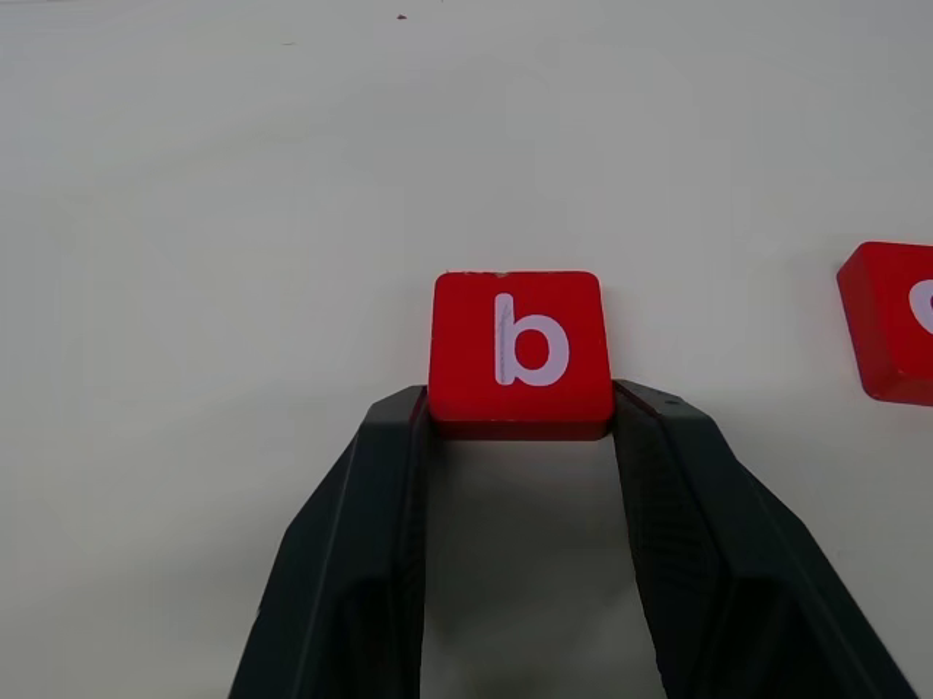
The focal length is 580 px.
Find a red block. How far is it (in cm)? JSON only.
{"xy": [519, 356], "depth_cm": 9.5}
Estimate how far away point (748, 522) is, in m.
0.063
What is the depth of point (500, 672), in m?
0.086
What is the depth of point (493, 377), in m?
0.094
